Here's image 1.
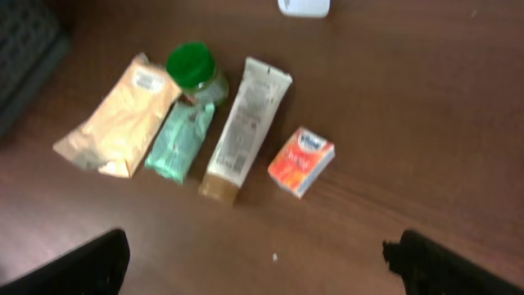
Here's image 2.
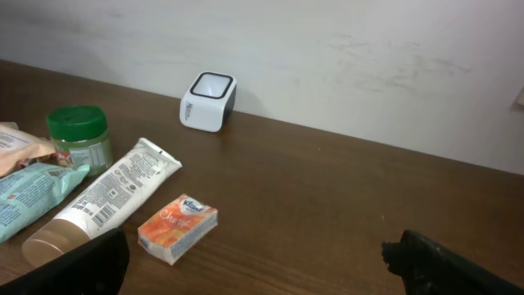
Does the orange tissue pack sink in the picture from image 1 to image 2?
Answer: Yes
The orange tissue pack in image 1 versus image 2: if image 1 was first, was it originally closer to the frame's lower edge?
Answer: No
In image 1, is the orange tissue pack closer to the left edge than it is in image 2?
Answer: No
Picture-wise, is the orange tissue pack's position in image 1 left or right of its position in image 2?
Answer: Right
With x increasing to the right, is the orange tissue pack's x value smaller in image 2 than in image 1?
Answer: Yes
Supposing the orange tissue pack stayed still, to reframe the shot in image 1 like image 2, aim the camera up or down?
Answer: Up
